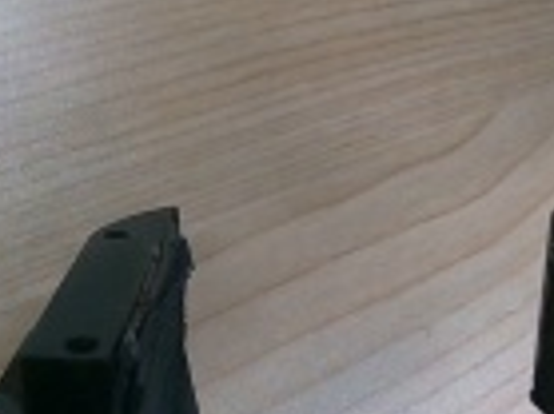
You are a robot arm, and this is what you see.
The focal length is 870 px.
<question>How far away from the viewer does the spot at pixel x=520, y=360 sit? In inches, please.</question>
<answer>6.2in</answer>
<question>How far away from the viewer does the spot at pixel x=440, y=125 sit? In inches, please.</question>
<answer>6.1in</answer>
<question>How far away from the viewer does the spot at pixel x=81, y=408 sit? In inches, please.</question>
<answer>2.9in</answer>
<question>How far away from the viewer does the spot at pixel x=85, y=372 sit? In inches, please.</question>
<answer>2.9in</answer>
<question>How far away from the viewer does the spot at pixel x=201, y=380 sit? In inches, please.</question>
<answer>5.2in</answer>
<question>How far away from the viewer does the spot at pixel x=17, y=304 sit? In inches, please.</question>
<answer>4.7in</answer>
